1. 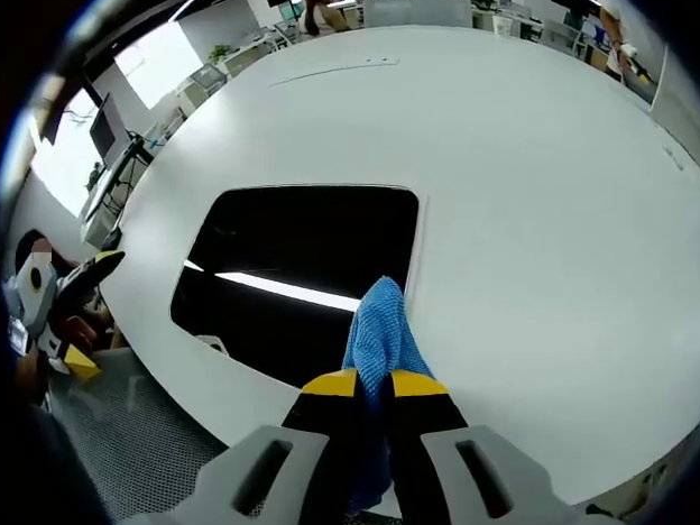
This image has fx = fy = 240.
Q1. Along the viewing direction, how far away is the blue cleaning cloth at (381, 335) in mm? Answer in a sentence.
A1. Seen from the camera, the blue cleaning cloth at (381, 335) lies at a depth of 105 mm.

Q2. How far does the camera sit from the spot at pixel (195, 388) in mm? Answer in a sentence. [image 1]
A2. From the lens, the spot at pixel (195, 388) is about 155 mm away.

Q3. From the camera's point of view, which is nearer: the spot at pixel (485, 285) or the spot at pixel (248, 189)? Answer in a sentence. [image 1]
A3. Of the spot at pixel (485, 285) and the spot at pixel (248, 189), the camera is closer to the spot at pixel (485, 285).

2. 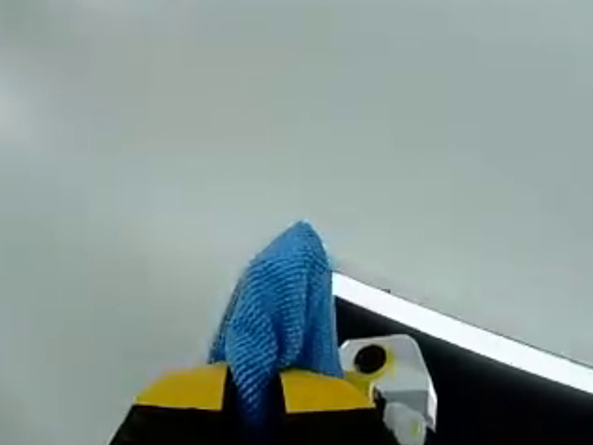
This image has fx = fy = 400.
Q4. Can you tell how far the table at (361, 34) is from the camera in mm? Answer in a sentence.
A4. In camera coordinates, the table at (361, 34) has a depth of 189 mm.

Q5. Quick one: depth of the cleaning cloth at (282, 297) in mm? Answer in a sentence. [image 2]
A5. In camera coordinates, the cleaning cloth at (282, 297) has a depth of 112 mm.

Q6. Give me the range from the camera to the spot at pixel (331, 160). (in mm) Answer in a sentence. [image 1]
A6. The distance from the camera to the spot at pixel (331, 160) is 220 mm.

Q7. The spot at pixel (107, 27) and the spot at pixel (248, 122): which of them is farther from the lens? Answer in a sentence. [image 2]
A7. Checking the spot at pixel (107, 27) against the spot at pixel (248, 122), the farther from the camera turns out to be the spot at pixel (107, 27).

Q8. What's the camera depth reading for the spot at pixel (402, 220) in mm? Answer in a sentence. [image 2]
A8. The camera sees the spot at pixel (402, 220) at a depth of 151 mm.

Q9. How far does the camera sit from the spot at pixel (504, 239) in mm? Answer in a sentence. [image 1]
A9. The z-distance from the camera to the spot at pixel (504, 239) is 143 mm.

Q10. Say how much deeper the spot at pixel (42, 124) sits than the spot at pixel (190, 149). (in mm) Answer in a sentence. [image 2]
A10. Measured from the camera, the spot at pixel (42, 124) sits behind the spot at pixel (190, 149) by 32 mm.

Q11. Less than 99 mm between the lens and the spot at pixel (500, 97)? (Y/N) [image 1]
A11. N

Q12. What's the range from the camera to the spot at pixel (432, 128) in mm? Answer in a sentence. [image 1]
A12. The spot at pixel (432, 128) lies at roughly 211 mm from the camera.

